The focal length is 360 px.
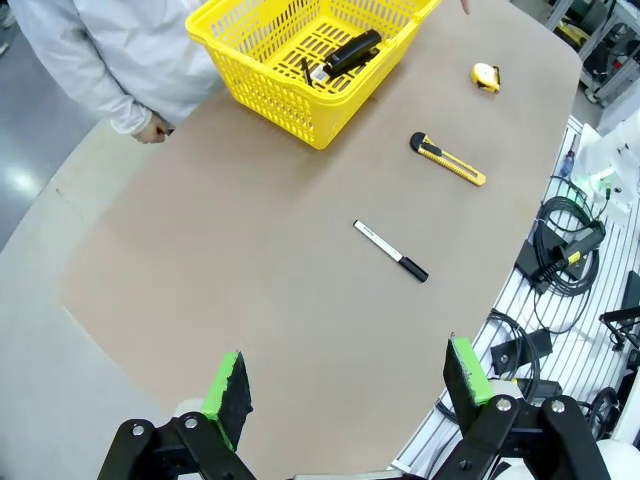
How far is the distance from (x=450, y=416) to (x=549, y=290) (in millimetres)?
349

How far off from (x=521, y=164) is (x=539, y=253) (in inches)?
8.52

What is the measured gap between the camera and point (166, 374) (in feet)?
1.552

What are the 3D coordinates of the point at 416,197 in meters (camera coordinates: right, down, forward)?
(0.156, -0.074, 0.558)

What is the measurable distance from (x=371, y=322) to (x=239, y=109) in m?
0.411

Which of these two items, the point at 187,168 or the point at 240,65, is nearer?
the point at 240,65

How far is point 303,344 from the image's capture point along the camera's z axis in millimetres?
495

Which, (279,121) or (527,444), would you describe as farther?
(279,121)

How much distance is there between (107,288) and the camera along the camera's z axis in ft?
1.638

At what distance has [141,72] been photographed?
1.878 ft

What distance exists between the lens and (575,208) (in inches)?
28.59

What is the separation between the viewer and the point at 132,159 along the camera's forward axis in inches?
58.39

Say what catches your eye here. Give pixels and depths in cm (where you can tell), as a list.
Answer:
- tape measure (486, 75): 60.8 cm
- slim black pen (306, 71): 59.6 cm
- basket (262, 87)

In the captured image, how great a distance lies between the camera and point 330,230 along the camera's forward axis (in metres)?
0.538

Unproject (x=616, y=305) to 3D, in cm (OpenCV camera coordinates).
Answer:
(74.2, 15.3, 67.4)

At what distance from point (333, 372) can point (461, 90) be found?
1.829 feet

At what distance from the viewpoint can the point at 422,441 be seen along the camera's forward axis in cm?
58.6

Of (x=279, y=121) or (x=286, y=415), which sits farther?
(x=279, y=121)
